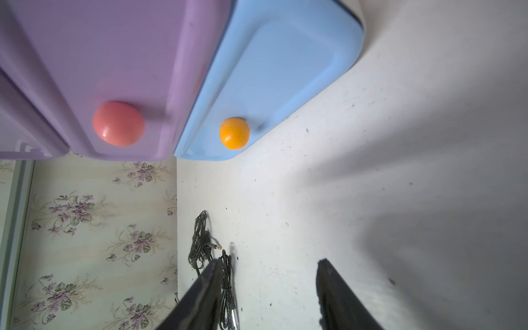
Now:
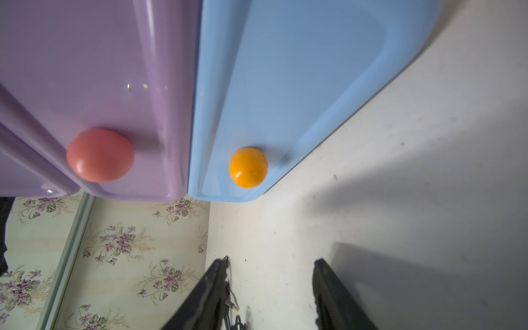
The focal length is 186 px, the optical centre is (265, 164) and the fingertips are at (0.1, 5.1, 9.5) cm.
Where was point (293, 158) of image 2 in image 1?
[267, 127]
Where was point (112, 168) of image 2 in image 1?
[131, 134]
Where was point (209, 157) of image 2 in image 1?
[201, 125]
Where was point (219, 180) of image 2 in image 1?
[204, 143]
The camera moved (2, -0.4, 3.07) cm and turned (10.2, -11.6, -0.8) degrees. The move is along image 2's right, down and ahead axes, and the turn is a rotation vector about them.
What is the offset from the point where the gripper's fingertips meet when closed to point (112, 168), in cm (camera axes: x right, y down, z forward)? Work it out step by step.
In image 1: (131, 134)
Lens distortion: small
With the camera's turn undone = (131, 134) rotated by (-10.2, 11.6, 0.8) degrees = (183, 168)
Parallax in x = 183 - 112 = 71 px
Pixels from centre = 183 - 265 = -82 px
Depth = (focal length * move right - pixels from centre * move ahead) / parallax = (186 * 2 - (-82) * 3.07) / 71 = (372 - (-251.74)) / 71 = 623.74 / 71 = 8.8 cm
Right of the camera = (x - centre x) * depth / focal length = (112 - 265) * 8.8 / 186 = -7.2 cm
Down from the camera = (y - centre y) * depth / focal length = (168 - 164) * 8.8 / 186 = 0.2 cm
From the fingertips = (right, down, depth) - fingertips = (-7.2, 0.2, 8.8) - (0.1, 5.1, 9.5) = (-7.3, -4.9, -0.7) cm
Between the fingers? no
